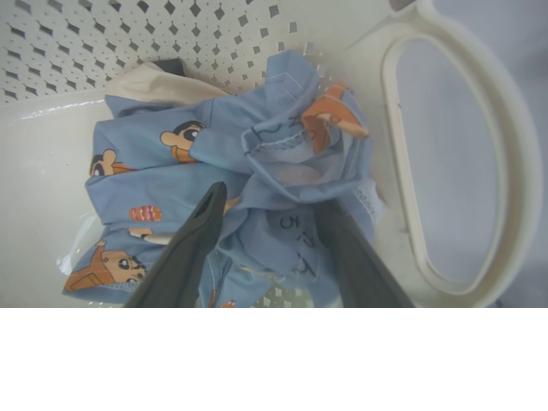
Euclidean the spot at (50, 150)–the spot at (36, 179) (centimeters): 2.2
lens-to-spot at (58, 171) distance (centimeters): 14.8
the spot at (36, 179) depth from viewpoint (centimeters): 14.2
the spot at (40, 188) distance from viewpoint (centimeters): 14.3
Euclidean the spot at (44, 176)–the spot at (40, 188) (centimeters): 0.9
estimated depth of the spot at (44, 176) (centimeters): 14.4
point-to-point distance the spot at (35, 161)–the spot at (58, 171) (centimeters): 1.4
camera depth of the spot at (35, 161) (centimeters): 13.9
